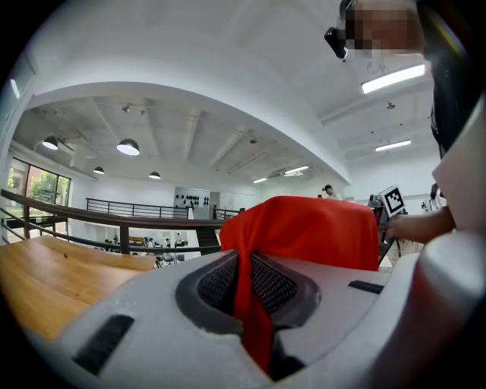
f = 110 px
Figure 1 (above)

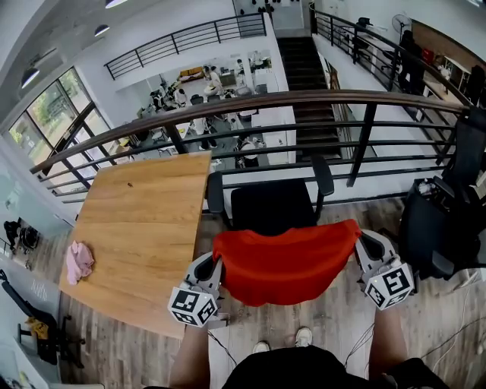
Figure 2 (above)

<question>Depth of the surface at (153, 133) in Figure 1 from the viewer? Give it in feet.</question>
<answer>11.3 ft</answer>
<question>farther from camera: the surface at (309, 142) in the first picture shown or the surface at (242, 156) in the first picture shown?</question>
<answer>the surface at (242, 156) in the first picture shown</answer>
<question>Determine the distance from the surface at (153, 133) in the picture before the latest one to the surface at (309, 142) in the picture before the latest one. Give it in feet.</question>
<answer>17.0 ft</answer>
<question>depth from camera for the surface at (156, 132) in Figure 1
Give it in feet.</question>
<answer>11.5 ft</answer>
